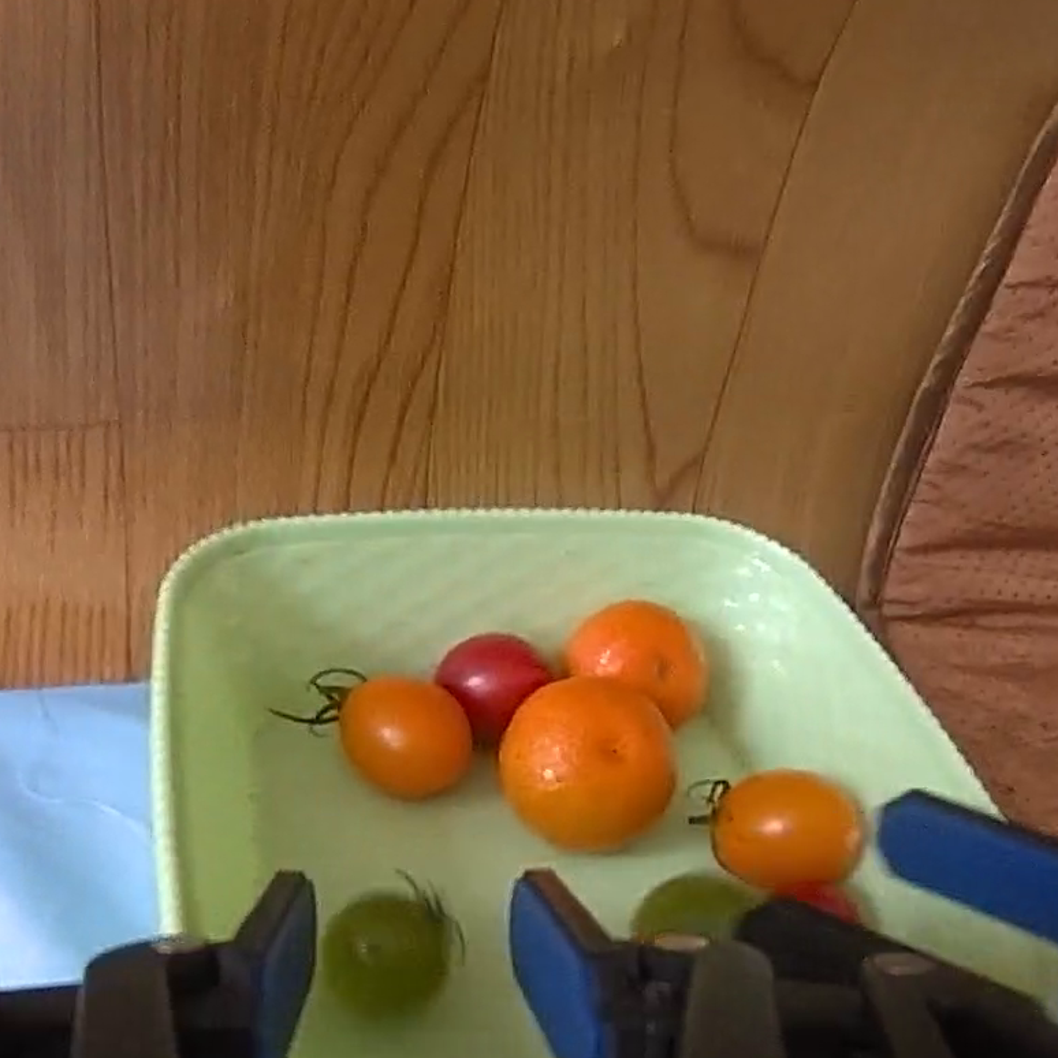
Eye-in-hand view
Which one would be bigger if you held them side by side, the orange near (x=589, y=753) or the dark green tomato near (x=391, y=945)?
The orange.
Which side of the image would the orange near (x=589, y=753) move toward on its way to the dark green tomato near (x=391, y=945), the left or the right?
Left.
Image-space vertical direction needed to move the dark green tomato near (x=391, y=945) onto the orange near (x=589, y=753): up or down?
Up.
